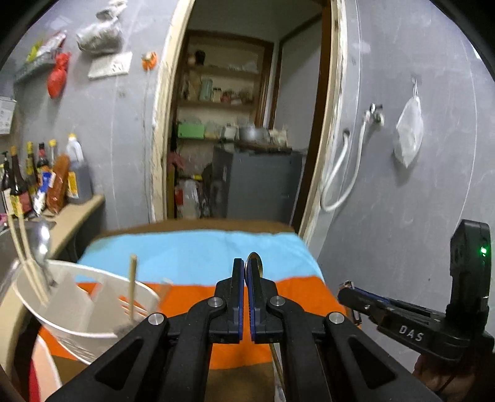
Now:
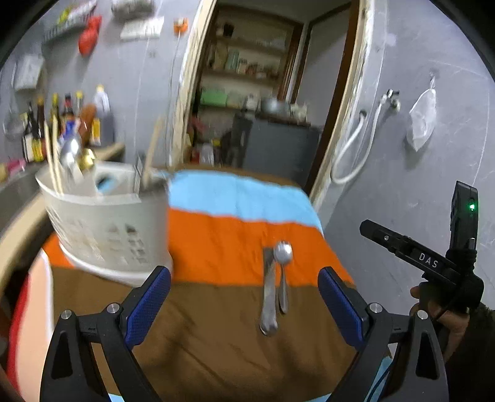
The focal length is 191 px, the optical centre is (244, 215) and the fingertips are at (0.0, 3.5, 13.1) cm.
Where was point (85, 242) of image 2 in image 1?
[79, 349]
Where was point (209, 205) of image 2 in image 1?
[200, 273]
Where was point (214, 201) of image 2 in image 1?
[204, 267]
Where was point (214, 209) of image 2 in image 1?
[206, 277]
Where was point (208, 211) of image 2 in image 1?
[199, 282]
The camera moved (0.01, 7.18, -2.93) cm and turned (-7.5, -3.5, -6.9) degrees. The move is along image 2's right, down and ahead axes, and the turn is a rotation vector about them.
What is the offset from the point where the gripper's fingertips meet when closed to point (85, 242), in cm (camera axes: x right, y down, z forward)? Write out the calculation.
Match in image 1: (79, 349)
Lens distortion: too large to triangulate
Depth ≈ 15.4 cm
Right of the camera ≈ -17.6 cm
Down from the camera ≈ 3.0 cm
From the fingertips = (right, down, depth) − fingertips = (-17.6, 3.0, 15.4) − (0.0, 3.5, 13.1) = (-17.6, -0.5, 2.3) cm
Between the fingers? no
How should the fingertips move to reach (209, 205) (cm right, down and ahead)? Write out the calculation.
Match in image 1: (200, 273)
Lens distortion: too large to triangulate
Depth ≈ 37.3 cm
Right of the camera = (x − centre x) × depth / focal length = (209 − 244) × 37.3 / 191 = -6.8 cm
Down from the camera = (y − centre y) × depth / focal length = (205 − 215) × 37.3 / 191 = -2.0 cm
From the fingertips = (right, down, depth) − fingertips = (-6.8, -2.0, 37.3) − (0.0, 3.5, 13.1) = (-6.8, -5.5, 24.2) cm
Between the fingers? no
